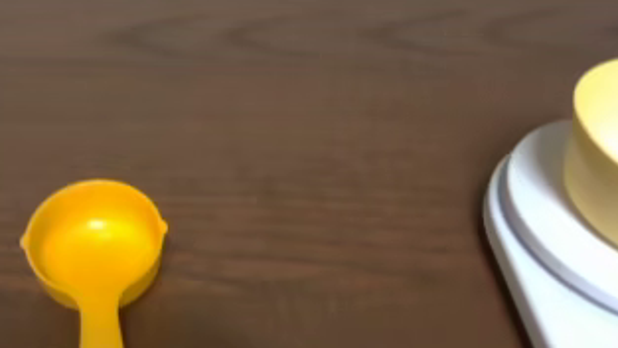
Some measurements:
(1) Okay, the spot at pixel column 541, row 242 versus the spot at pixel column 202, row 186: which one's closer to the camera?
Solution: spot at pixel column 541, row 242
(2) how far away is the spot at pixel column 613, row 2 from the camera in this shot
Report lengths in mm.
Solution: 587
(3) Can you tell how far the spot at pixel column 14, row 123 is from the camera? Report lengths in mm.
Solution: 386
(4) Camera distance of the spot at pixel column 338, row 169? Report lengths in mm.
Solution: 387
(5) Find the distance between the spot at pixel column 611, row 271 and the camera. Report lengths in mm.
Solution: 303
(6) From where this photo was taken, how far away is the spot at pixel column 403, row 269? Report lengths in mm.
Solution: 335
(7) Next, the distance between the spot at pixel column 403, row 269 and the spot at pixel column 613, row 2. Report lengths in mm.
Solution: 375
